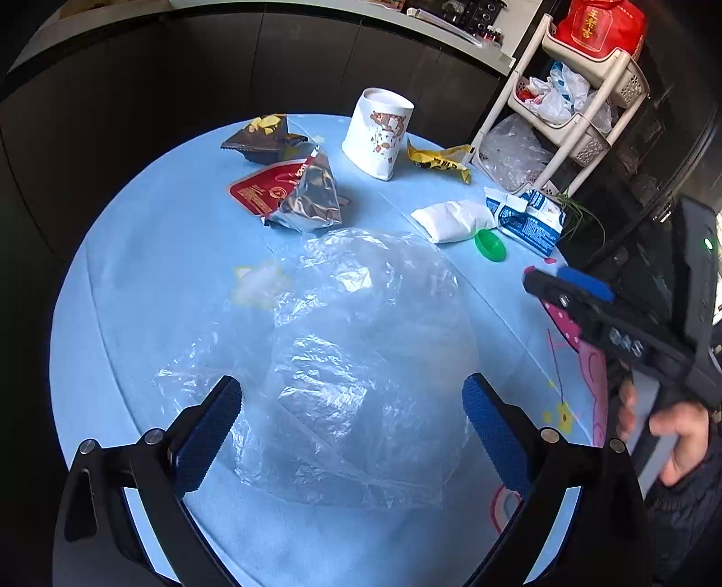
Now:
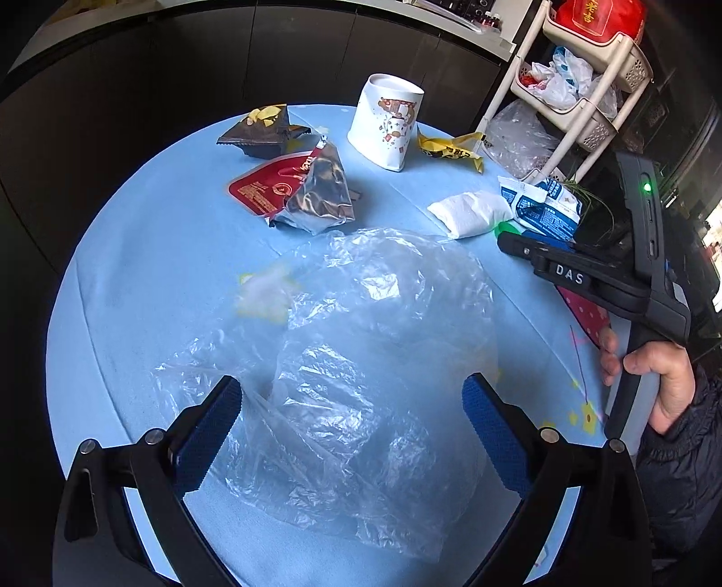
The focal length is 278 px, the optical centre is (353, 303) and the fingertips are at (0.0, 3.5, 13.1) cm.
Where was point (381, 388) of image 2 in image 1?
[365, 365]
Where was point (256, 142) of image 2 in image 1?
[256, 148]
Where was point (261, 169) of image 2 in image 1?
[259, 174]
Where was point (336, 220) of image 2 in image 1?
[325, 222]
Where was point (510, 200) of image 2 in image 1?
[493, 210]
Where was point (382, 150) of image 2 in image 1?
[373, 160]
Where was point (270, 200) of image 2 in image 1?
[266, 202]
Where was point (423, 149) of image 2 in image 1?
[412, 160]
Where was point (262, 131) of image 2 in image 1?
[262, 139]
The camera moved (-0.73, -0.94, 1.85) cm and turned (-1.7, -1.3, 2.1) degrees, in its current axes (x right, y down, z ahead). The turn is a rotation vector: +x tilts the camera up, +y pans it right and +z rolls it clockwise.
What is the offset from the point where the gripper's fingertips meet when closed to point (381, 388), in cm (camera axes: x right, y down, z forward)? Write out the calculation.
In image 1: (365, 365)
Lens distortion: too large to triangulate
Estimated depth ≈ 13.8 cm
Right of the camera ≈ 1.4 cm
Down from the camera ≈ 4.4 cm
Offset = (right, down, depth) - fingertips = (1.4, 4.4, 13.8) - (0.0, 3.5, 13.1) = (1.4, 0.9, 0.7) cm
Would the fingertips close on that exact spot? maybe
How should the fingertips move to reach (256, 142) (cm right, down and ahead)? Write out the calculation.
In image 1: (256, 148)
Lens distortion: too large to triangulate
Estimated depth ≈ 18.4 cm
Right of the camera ≈ -7.8 cm
Down from the camera ≈ -12.8 cm
Offset = (right, down, depth) - fingertips = (-7.8, -12.8, 18.4) - (0.0, 3.5, 13.1) = (-7.8, -16.3, 5.3) cm
Would the fingertips close on that exact spot? no
